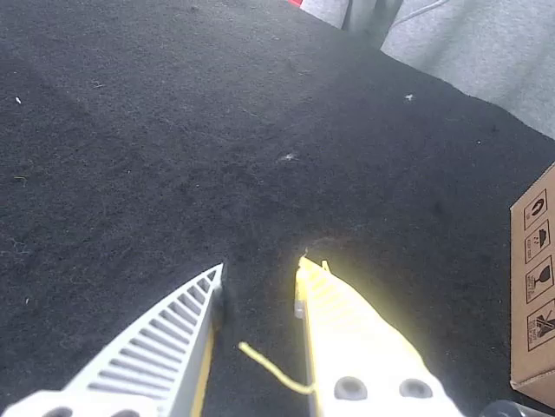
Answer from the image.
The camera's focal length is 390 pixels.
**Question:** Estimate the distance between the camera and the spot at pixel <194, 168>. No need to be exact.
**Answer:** 262 mm

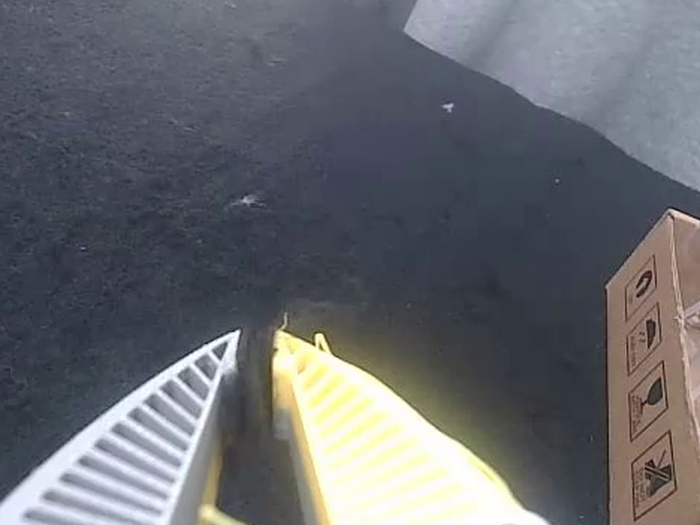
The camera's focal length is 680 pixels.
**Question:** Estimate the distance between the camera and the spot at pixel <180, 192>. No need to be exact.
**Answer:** 269 mm

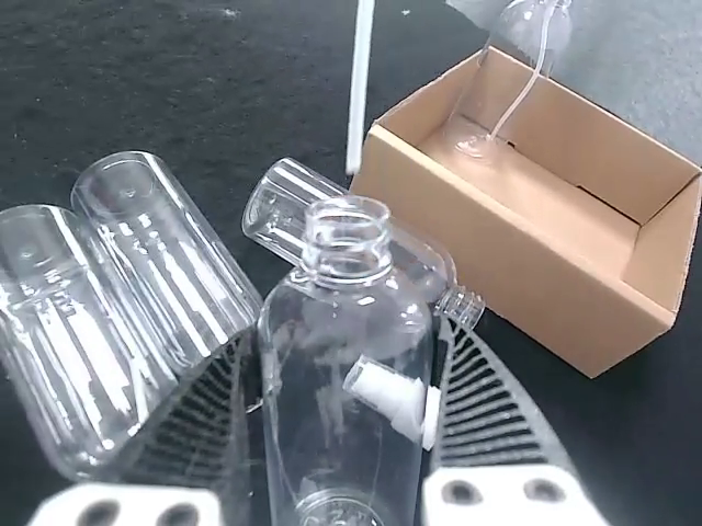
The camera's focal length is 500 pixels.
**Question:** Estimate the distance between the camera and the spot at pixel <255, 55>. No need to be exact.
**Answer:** 332 mm

